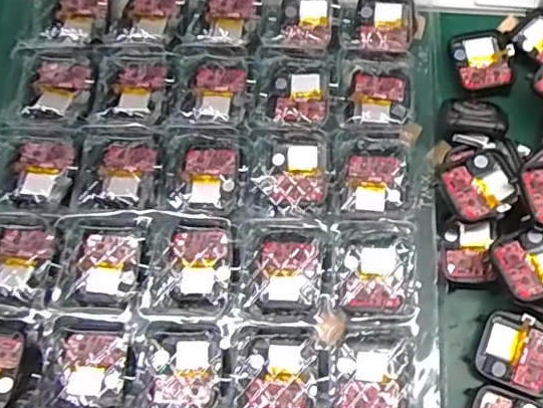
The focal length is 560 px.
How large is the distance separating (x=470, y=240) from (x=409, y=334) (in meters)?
0.07

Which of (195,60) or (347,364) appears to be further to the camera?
(195,60)

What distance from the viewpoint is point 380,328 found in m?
0.29

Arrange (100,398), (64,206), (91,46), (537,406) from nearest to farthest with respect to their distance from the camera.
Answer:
(537,406), (100,398), (64,206), (91,46)

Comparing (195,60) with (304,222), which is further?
(195,60)

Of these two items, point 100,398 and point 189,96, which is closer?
point 100,398

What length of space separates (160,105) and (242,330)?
0.475 ft

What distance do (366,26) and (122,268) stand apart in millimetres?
208

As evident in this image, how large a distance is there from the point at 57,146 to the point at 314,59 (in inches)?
6.29

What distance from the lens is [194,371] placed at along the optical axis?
297mm

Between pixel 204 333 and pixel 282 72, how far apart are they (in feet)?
0.53

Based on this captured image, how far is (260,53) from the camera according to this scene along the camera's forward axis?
352 millimetres

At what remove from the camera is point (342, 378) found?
0.28m

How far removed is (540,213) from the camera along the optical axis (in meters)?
0.28

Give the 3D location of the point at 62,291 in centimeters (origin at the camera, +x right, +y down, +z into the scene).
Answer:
(-11.0, 4.7, 31.7)

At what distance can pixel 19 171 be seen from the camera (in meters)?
0.35

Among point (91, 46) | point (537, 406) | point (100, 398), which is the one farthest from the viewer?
point (91, 46)

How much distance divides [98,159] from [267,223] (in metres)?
0.11

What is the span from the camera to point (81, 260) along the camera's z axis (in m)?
0.32

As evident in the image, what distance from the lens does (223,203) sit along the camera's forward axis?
326mm

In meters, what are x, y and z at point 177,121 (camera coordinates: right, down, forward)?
(-0.053, -0.048, 0.341)

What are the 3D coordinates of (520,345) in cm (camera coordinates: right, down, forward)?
(13.2, 7.5, 28.0)

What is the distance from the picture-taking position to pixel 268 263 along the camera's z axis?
12.09 inches
